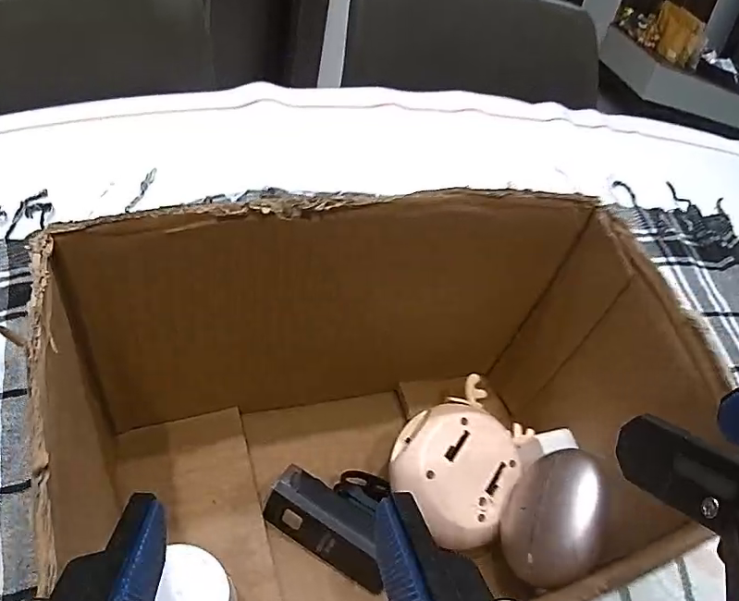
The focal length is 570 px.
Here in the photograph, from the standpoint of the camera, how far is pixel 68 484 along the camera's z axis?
13.3cm

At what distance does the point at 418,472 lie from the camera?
249 millimetres

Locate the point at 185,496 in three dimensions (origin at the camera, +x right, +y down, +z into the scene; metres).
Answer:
(-0.087, 0.093, 0.250)

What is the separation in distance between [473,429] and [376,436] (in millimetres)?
60

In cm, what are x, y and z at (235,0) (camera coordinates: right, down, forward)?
(-33.4, -84.6, 139.9)

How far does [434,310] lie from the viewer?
0.269m

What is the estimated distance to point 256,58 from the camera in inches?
61.76

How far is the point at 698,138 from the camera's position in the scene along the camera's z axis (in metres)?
0.744

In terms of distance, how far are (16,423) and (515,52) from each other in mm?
669

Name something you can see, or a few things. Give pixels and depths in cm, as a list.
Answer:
- white-lidded round jar (190,592): 18.7 cm
- open cardboard box (324,309): 24.2 cm
- metallic oval case (560,518): 21.9 cm
- beige deer-shaped toy (453,467): 25.2 cm

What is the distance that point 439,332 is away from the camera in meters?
0.288

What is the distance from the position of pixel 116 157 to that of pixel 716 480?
452 mm

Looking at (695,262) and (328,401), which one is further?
(695,262)

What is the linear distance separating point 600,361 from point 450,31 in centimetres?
50.2

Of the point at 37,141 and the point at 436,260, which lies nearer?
the point at 436,260

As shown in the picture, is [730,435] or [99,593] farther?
[730,435]

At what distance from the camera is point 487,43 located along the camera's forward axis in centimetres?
64.2

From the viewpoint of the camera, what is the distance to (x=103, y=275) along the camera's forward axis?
183 mm
